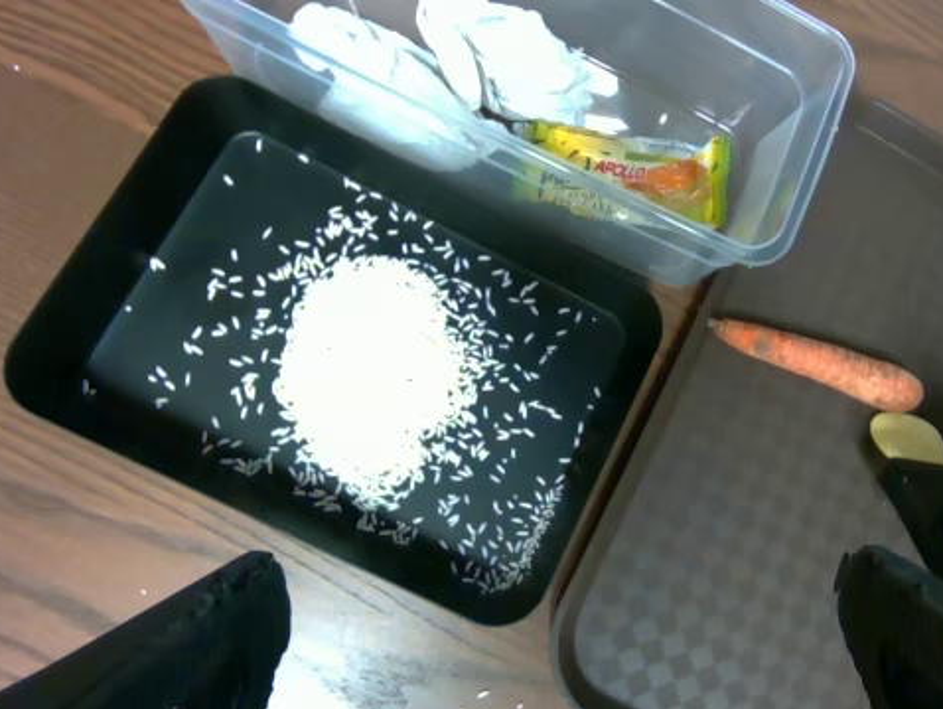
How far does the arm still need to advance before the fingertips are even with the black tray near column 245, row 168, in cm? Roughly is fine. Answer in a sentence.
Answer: Measured along the approach axis, the fingertips are short of the black tray near column 245, row 168 by 29 cm.
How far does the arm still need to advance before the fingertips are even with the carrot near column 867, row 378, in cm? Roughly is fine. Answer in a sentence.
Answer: Measured along the approach axis, the fingertips are short of the carrot near column 867, row 378 by 27 cm.
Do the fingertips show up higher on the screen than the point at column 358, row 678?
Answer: Yes.
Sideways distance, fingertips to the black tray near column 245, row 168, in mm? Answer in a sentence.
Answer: The lateral offset of the black tray near column 245, row 168 from the gripper fingertips is 173 mm left.
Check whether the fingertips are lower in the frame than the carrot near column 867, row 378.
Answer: Yes.
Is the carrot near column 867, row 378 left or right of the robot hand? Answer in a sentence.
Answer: The carrot near column 867, row 378 lies to the gripper's right.
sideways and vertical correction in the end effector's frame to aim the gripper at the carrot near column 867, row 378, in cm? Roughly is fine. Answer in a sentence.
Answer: To center the carrot near column 867, row 378 on the tool axis, the gripper moves 18 cm right and 11 cm down.
